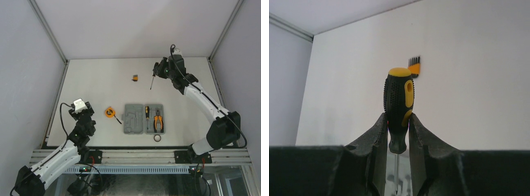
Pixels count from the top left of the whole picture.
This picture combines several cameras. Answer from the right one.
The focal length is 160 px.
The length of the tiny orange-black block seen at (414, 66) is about sixty millimetres.
